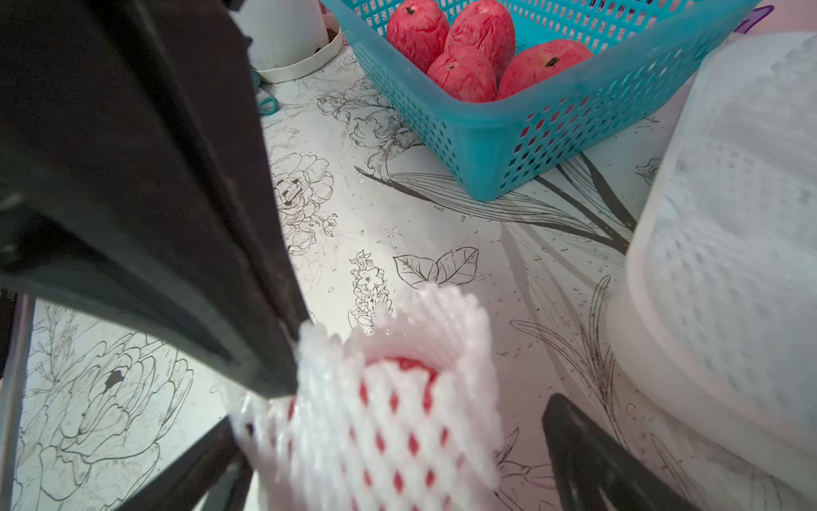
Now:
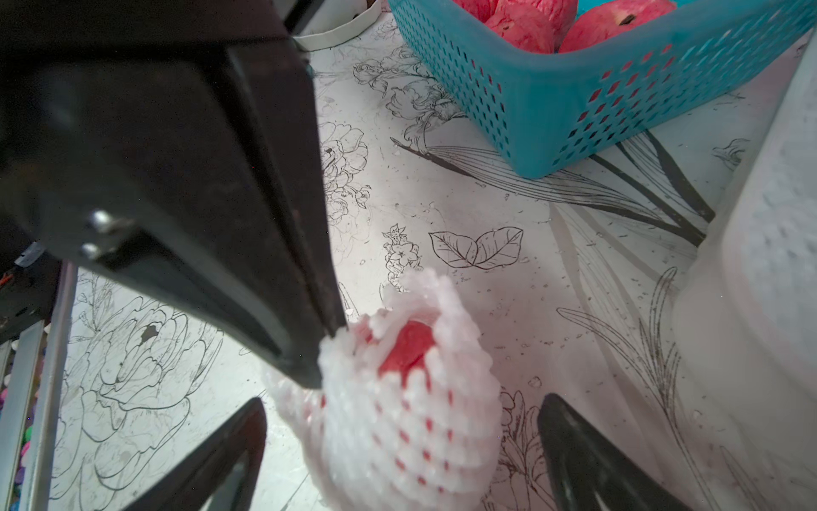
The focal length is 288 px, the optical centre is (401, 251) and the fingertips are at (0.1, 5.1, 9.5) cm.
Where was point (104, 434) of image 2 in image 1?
[66, 492]
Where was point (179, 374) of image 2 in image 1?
[147, 418]
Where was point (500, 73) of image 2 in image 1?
[442, 117]
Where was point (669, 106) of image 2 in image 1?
[595, 132]
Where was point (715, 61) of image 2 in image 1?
[625, 96]
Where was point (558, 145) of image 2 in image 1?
[501, 173]
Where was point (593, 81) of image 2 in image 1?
[520, 122]
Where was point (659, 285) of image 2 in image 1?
[596, 292]
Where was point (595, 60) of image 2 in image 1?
[515, 108]
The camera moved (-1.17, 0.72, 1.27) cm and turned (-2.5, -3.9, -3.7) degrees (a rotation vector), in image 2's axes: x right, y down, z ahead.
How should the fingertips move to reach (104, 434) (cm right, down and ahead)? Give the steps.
Match in image 1: (66, 492)
Lens distortion: small
With the camera's turn undone = (66, 492) rotated by (2.5, 3.9, 3.7) degrees = (105, 436)
Parallax in y = 436 - 434 = 2 px, too small to triangulate
Depth ≈ 19.5 cm
Right of the camera ≈ -20.2 cm
Down from the camera ≈ 11.7 cm
From the fingertips = (right, down, depth) - fingertips = (-20.2, 11.7, 19.5) - (0.1, 5.1, 9.5) = (-20.3, 6.6, 10.0) cm
Is that point where the fingertips would close? no
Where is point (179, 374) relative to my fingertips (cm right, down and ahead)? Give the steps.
Match in image 1: (147, 418)
Lens distortion: small
With the camera's turn undone = (147, 418) rotated by (2.5, 3.9, 3.7) degrees = (176, 378)
Parallax in y = 378 - 374 = 4 px, too small to triangulate
Depth ≈ 20.5 cm
Right of the camera ≈ -15.9 cm
Down from the camera ≈ 8.2 cm
From the fingertips = (right, down, depth) - fingertips = (-15.9, 8.2, 20.5) - (0.1, 5.1, 9.5) = (-16.0, 3.1, 11.0) cm
Is that point where the fingertips would close? no
